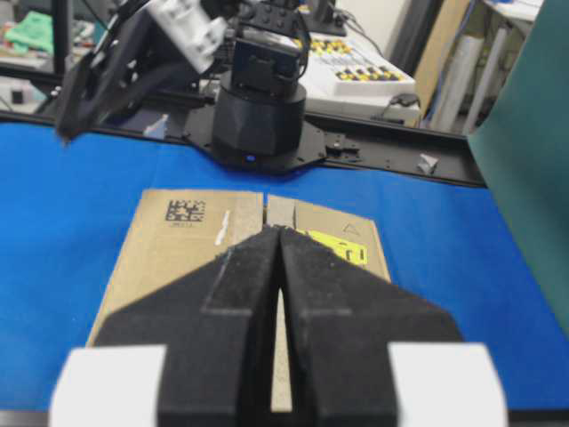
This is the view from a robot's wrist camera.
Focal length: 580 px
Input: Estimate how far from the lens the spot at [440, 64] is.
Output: 2666 mm
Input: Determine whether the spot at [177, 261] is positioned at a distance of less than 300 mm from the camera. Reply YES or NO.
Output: NO
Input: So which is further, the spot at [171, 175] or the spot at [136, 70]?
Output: the spot at [171, 175]
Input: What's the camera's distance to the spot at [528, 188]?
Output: 751 mm
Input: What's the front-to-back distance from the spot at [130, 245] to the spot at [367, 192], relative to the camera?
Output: 349 mm
